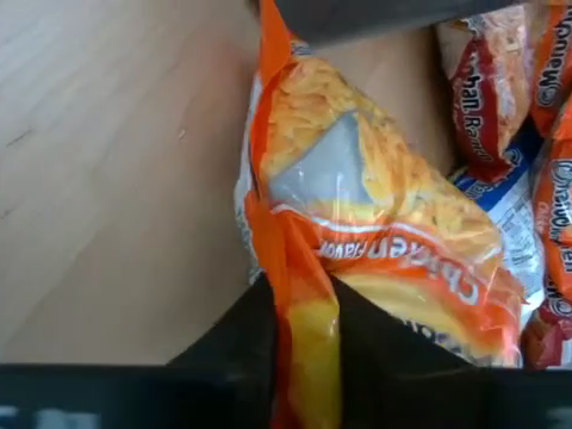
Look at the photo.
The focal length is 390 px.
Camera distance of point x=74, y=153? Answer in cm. 8cm
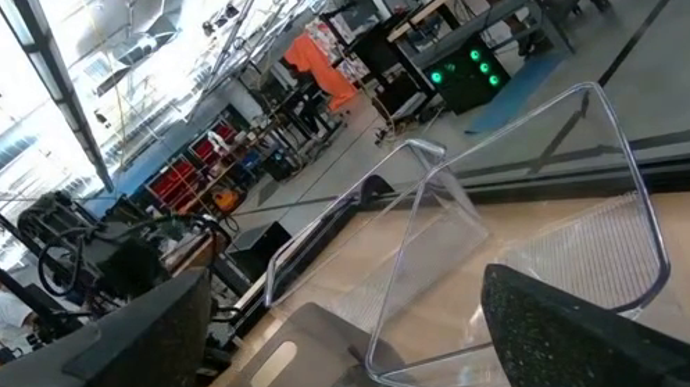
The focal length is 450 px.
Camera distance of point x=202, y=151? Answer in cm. 479cm
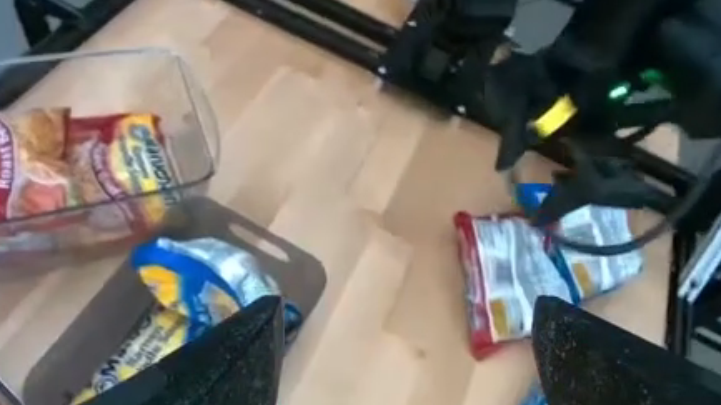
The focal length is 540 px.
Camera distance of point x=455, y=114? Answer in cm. 68cm
